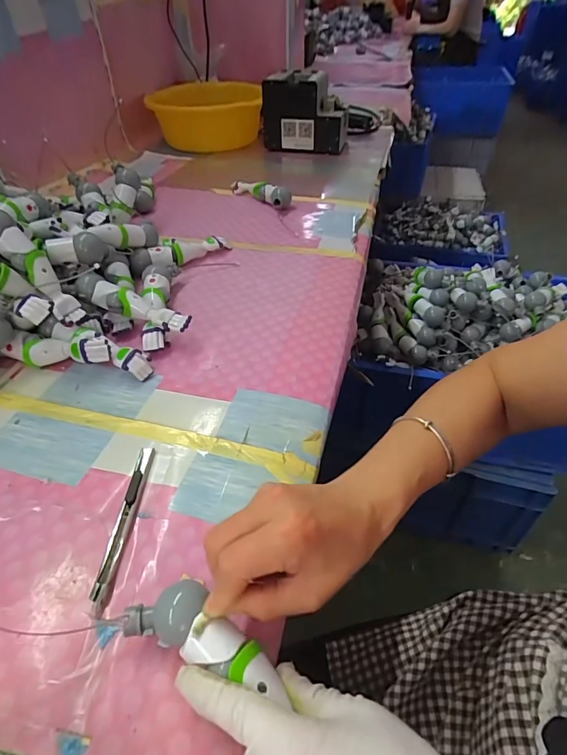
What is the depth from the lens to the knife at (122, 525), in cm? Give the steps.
Edges: (150, 447), (96, 604)
True size across the view ~ 12.9 cm
Size in the image = sqrt((150 - 96)**2 + (604 - 447)**2) = 166 px
Focal length ~ 430 px
Depth = focal length * true size / size in the image = 430 * 12.9 / 166 = 33.4 cm
